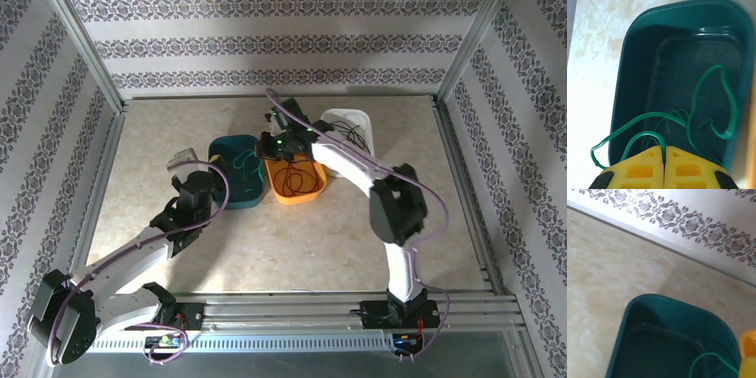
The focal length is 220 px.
Question: Find the distance between point (748, 297) and the camera. I need it in millimetres. Answer in a sentence.
Answer: It's 525 millimeters away.

Question: Find the distance between point (738, 248) and the camera. I need it in millimetres. Answer in a sentence.
Answer: It's 539 millimeters away.

Question: Find the distance between point (716, 333) and the camera. I need it in millimetres. Answer in a sentence.
Answer: It's 337 millimeters away.

Question: Find the distance between point (708, 295) and the camera. I need it in millimetres. Answer in a sentence.
Answer: It's 475 millimeters away.

Question: Find the distance between point (725, 189) and the camera. I need it in millimetres. Answer in a sentence.
Answer: It's 466 millimeters away.

